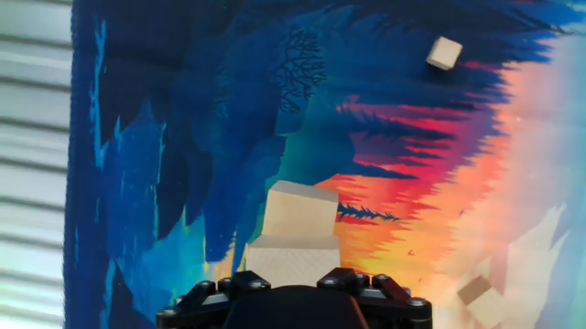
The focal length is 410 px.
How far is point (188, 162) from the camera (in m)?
0.409
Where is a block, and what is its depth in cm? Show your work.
Position in the image: (446, 49)
Edges: (432, 48), (456, 59)
Span in the image = √((456 - 432)² + (59 - 48)²) = 26 px
True span ≈ 2.3 cm
Depth = focal length · true span / span in the image = 410 · 2.3 / 26 = 36.3 cm
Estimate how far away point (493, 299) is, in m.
0.368
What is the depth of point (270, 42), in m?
0.387
